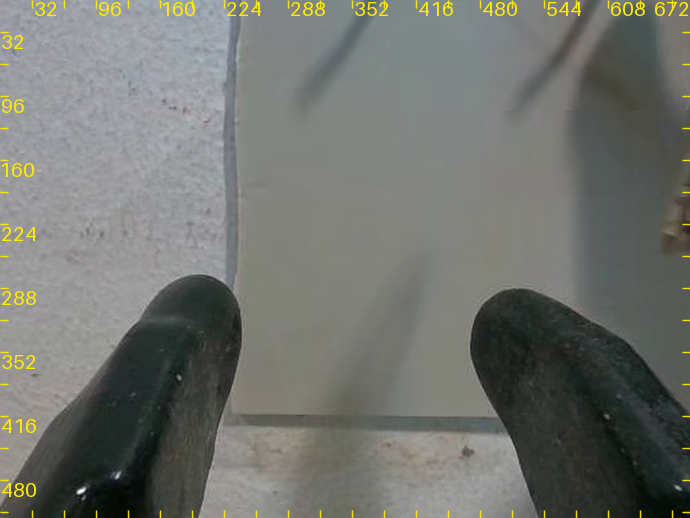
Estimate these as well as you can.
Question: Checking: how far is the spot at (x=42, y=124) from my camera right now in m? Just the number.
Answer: 0.167

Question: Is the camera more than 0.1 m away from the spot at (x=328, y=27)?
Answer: Yes

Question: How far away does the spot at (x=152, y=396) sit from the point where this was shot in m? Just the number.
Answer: 0.063

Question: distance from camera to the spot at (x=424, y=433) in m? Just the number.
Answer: 0.221

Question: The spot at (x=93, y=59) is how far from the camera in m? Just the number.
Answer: 0.162

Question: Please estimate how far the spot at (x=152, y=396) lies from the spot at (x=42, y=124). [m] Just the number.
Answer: 0.139

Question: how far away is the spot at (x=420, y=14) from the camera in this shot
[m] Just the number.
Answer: 0.165

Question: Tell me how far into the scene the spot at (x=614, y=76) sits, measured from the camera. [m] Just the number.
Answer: 0.177

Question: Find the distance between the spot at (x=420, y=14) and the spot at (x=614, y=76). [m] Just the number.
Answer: 0.065

